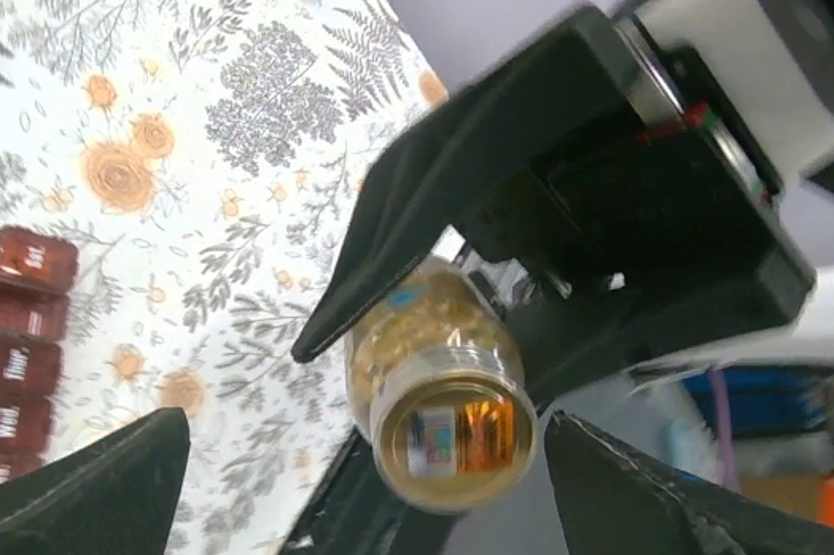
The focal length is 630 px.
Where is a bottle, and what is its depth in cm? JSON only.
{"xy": [440, 403], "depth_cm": 14.4}
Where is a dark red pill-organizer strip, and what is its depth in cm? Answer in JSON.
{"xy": [5, 430], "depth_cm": 29.4}
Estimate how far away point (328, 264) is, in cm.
48.6
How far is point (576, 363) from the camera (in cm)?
18.8
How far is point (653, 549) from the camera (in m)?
0.095
